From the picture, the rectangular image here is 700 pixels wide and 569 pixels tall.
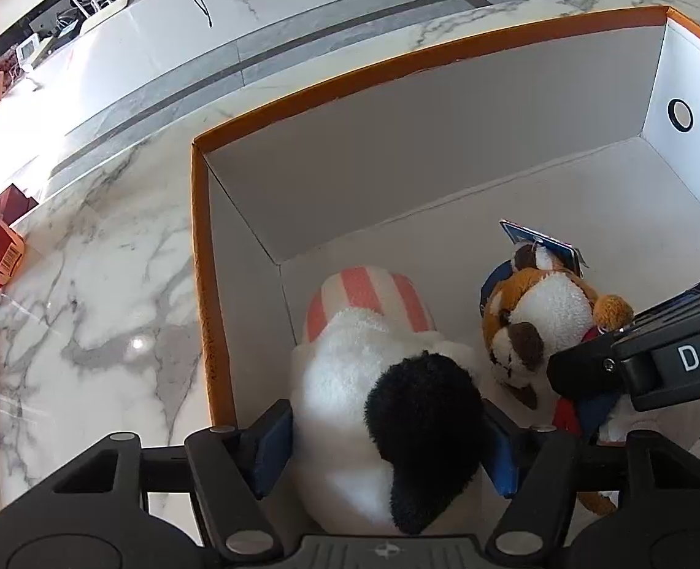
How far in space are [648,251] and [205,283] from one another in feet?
0.763

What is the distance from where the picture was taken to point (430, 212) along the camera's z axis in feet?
0.896

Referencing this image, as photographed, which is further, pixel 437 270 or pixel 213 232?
pixel 437 270

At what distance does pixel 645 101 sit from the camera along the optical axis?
235 mm

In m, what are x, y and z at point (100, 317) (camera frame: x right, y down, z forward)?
(-0.190, 0.023, 0.310)

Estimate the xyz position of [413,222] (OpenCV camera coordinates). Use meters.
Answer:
(0.038, -0.037, 0.272)

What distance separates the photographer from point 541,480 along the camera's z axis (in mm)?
72

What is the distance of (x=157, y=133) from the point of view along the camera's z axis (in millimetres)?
423

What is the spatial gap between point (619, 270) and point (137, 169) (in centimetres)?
40.8

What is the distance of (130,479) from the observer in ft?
0.241

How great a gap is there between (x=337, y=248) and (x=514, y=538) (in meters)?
0.230

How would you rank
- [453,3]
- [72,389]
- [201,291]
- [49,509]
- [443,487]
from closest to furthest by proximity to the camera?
[49,509]
[443,487]
[201,291]
[72,389]
[453,3]

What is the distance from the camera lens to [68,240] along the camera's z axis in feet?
1.229

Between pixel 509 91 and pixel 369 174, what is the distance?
0.294ft

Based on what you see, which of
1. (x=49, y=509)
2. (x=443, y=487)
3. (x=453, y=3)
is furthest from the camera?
(x=453, y=3)

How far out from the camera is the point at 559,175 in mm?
263

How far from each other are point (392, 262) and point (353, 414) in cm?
15.4

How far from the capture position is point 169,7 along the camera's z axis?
1160 mm

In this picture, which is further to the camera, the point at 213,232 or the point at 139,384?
the point at 139,384

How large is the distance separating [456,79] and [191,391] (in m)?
0.226

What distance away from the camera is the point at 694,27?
0.545ft

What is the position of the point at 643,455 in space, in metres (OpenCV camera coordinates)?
(0.057, 0.034, 0.072)

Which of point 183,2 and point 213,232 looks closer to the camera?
point 213,232
